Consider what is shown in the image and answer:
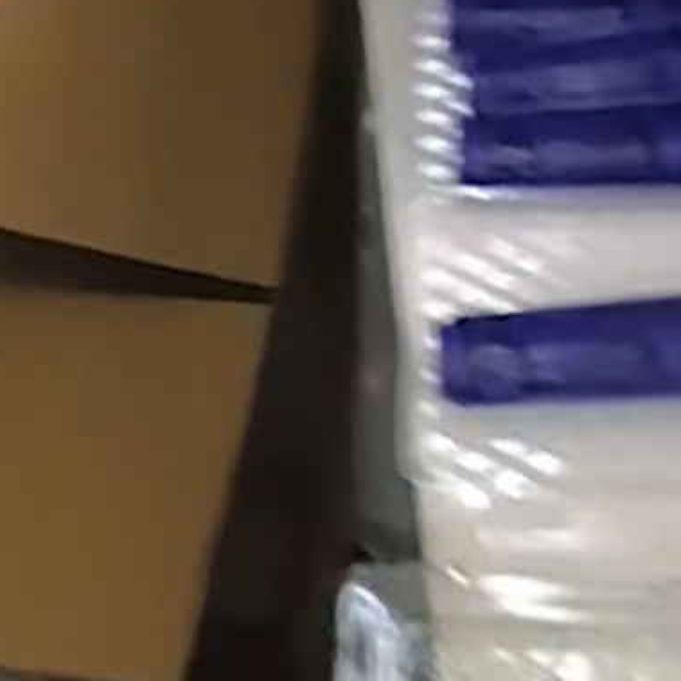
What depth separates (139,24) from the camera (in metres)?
0.814

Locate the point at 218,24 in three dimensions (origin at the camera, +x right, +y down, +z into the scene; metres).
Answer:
(-0.083, -0.214, 0.821)

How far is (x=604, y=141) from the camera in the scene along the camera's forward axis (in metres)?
0.439

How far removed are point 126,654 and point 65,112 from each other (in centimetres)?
45.1

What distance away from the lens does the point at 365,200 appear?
16.40 inches

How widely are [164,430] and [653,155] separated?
0.225 meters

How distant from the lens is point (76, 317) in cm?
52.4

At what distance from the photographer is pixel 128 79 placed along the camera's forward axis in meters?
0.838

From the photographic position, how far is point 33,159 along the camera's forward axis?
2.815 ft

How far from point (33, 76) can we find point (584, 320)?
53.7 cm

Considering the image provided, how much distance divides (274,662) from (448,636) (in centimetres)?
11.2

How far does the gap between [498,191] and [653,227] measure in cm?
5.5

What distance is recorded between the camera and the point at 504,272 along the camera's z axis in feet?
1.424

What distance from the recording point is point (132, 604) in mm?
510

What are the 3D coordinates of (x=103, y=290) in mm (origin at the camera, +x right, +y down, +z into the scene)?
(-106, -23, 560)

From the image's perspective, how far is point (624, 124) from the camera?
43.9cm

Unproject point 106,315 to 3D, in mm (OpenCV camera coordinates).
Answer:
(-99, -12, 530)
